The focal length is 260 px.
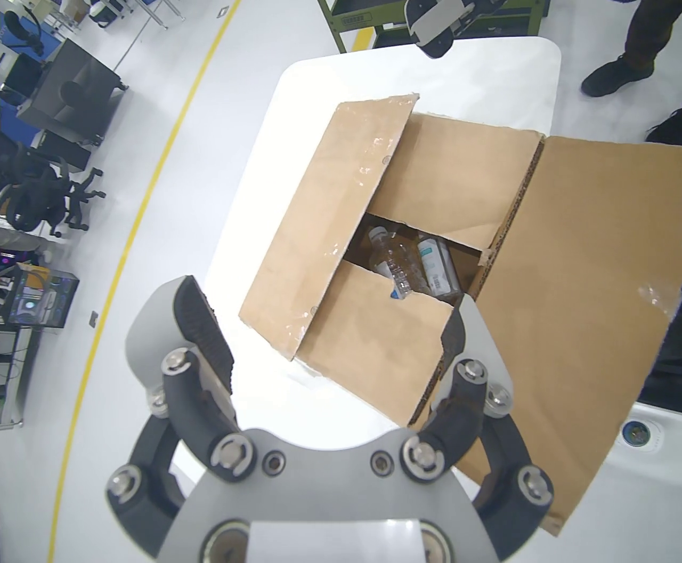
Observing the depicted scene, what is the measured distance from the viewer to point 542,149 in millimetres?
224

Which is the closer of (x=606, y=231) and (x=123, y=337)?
(x=606, y=231)

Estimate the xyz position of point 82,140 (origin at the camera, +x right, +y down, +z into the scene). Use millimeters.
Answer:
(-2654, -1531, 2490)

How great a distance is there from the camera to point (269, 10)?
183.5 centimetres

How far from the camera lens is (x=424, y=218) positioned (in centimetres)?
28.9

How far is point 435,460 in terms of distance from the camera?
0.057 m

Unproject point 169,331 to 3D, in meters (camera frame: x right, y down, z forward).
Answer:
(-0.052, 0.015, 0.080)

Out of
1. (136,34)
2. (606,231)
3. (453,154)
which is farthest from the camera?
(136,34)

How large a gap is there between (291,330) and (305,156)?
41.9cm

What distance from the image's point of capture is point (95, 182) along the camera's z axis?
2388 mm

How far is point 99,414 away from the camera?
1.614 m

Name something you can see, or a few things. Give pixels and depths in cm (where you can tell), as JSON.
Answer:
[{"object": "white-labelled package", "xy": [440, 266], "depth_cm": 35.9}, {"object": "clear plastic bottle", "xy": [395, 264]}]

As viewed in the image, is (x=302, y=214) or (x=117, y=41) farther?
(x=117, y=41)

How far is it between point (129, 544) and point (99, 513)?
1.116ft

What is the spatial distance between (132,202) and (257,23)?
1734 mm

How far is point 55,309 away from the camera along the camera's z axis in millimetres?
2001

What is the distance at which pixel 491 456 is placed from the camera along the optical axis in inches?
2.98

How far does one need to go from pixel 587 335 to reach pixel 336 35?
1.181 m
